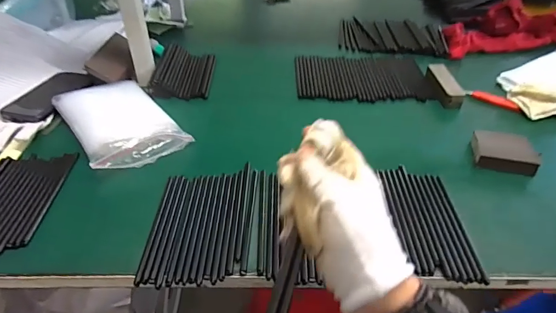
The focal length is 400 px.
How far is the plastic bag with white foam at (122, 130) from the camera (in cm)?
65.8
